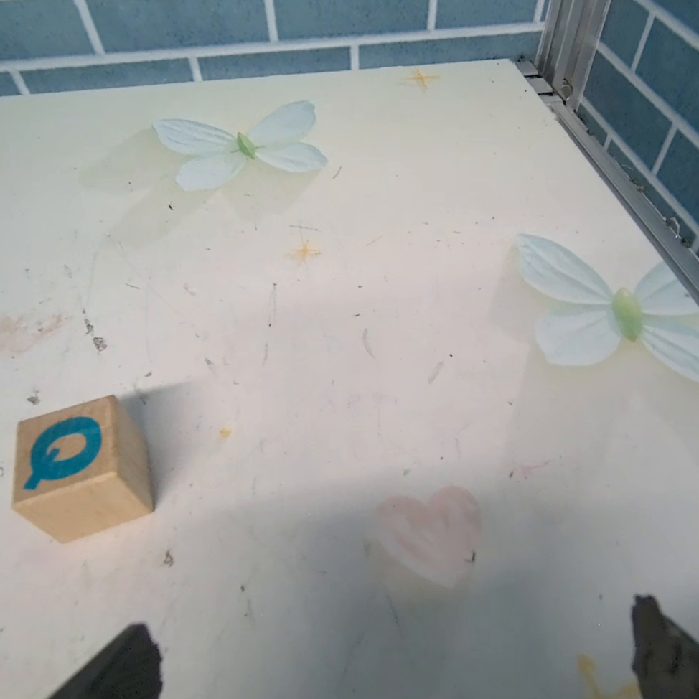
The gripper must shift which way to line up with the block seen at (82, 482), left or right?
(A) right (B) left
B
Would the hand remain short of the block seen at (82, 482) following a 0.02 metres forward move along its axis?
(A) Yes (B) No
A
